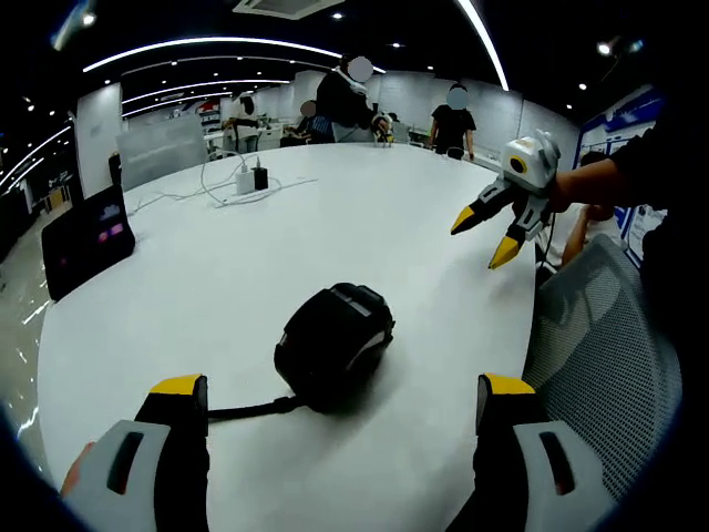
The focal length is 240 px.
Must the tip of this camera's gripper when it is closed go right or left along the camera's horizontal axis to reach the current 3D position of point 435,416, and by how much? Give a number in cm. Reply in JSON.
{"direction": "right", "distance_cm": 6.9}

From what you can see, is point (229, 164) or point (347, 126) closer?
point (229, 164)

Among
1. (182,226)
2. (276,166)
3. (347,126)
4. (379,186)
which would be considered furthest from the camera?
(347,126)

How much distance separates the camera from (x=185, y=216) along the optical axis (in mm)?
404

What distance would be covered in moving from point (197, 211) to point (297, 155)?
0.631 meters

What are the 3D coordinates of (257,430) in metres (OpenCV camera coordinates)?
(-0.069, 0.121, 0.136)

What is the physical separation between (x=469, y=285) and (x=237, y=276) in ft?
1.026

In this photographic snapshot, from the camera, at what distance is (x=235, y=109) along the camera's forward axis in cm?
189.6

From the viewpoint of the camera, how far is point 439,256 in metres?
0.353

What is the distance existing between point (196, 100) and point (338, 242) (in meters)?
7.648

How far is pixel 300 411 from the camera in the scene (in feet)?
0.508

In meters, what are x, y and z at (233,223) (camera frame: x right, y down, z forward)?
(-0.213, -0.085, 0.387)

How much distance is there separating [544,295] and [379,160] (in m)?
0.900

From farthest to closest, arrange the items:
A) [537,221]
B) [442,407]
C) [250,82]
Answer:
[250,82]
[537,221]
[442,407]

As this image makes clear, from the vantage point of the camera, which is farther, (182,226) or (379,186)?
(379,186)

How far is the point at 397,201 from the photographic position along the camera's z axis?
537 mm

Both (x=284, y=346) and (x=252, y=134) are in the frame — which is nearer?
(x=284, y=346)

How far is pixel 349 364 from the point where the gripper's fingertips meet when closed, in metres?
0.014

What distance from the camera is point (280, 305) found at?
0.804 ft

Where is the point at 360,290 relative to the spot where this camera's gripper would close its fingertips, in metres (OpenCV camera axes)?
(0.004, -0.044, 0.039)

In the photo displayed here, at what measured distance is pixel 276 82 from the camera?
4.972m

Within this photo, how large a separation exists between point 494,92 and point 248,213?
19.297 feet

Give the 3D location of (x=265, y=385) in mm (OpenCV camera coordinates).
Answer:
(-70, 96, 170)

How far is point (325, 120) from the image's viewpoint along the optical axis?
130.6 centimetres

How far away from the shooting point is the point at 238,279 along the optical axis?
0.270m

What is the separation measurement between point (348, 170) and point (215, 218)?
502 millimetres

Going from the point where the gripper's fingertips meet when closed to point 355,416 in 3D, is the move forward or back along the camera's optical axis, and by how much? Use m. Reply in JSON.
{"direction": "forward", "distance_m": 0.041}
